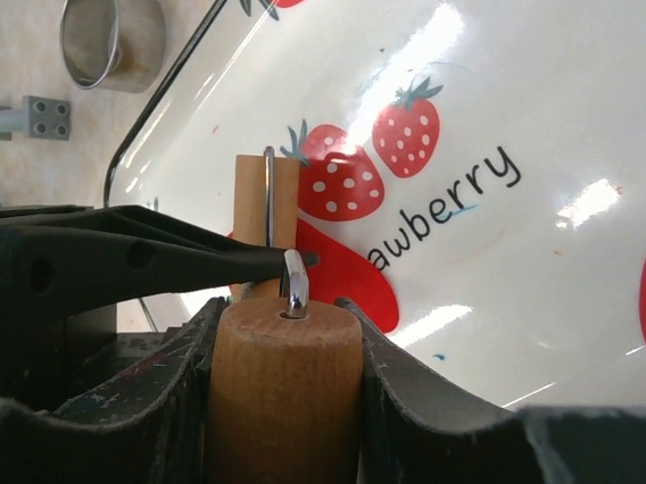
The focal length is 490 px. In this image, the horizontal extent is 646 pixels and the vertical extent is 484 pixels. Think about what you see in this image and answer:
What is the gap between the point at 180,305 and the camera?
32.0cm

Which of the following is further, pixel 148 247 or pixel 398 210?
pixel 398 210

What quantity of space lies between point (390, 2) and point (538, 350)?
0.161 meters

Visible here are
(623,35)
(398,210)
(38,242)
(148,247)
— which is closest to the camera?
(38,242)

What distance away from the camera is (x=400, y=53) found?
0.720 feet

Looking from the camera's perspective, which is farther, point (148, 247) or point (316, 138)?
point (316, 138)

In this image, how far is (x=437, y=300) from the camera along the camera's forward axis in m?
0.219

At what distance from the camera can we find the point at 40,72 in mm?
403

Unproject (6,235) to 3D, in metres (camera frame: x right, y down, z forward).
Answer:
(-0.065, -0.001, 0.097)

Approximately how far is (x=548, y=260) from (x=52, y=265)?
0.557 ft

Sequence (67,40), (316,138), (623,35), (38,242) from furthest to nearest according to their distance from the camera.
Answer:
(67,40)
(316,138)
(623,35)
(38,242)

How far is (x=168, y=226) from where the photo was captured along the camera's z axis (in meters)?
0.186

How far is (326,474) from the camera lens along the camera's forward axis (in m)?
0.093

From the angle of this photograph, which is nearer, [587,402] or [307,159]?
[587,402]

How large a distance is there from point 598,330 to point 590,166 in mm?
60

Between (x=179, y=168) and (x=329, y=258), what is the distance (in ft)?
0.407

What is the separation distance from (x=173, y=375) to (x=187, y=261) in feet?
0.211

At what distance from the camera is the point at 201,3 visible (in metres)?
0.288

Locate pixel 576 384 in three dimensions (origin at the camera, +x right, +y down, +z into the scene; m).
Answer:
(0.096, 0.054, 0.191)

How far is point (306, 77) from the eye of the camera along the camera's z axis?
0.817ft

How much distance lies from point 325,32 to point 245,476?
0.210 metres

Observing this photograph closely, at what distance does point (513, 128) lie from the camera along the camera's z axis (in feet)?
0.642

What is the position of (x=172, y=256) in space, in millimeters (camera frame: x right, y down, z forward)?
(-44, 4, 141)
